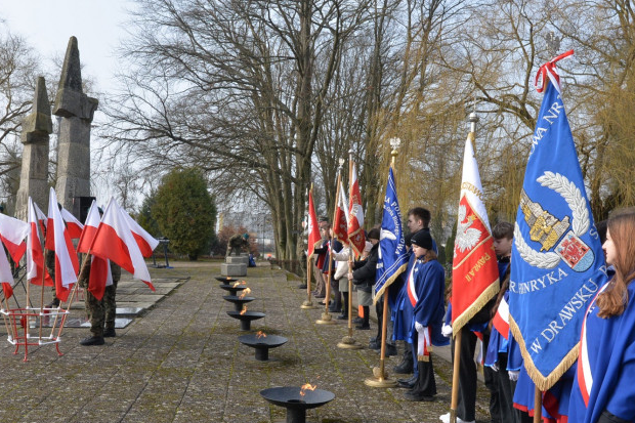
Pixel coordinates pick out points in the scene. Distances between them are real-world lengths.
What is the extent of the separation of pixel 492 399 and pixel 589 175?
40.7 feet

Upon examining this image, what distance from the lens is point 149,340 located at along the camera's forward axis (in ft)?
32.7

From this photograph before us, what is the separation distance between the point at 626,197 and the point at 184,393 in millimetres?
11846

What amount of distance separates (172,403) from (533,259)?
3.82 m

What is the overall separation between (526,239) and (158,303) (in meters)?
12.1

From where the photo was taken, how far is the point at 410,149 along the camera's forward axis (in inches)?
711

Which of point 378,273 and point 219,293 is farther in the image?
point 219,293

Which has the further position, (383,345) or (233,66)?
(233,66)

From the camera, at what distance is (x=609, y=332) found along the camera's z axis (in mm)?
3106

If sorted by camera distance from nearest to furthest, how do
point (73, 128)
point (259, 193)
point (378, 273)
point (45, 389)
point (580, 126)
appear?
point (45, 389), point (378, 273), point (73, 128), point (580, 126), point (259, 193)

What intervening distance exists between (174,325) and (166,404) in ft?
18.0

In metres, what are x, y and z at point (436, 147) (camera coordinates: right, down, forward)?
(3.00, -1.60, 18.21)

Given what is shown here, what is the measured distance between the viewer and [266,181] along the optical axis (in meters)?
31.0

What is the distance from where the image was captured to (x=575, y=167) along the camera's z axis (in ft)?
12.9

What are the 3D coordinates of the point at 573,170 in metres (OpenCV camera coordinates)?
(1.38, -0.22, 3.93)

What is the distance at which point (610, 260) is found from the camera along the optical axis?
327 centimetres

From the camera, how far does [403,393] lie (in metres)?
7.18

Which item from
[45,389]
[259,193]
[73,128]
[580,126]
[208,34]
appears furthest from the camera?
[259,193]

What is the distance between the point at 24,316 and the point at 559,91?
275 inches

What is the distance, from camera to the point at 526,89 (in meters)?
18.9

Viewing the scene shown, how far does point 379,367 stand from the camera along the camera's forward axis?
25.7ft

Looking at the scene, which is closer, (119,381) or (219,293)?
(119,381)

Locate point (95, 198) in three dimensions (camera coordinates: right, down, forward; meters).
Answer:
(-3.78, -0.23, 11.83)
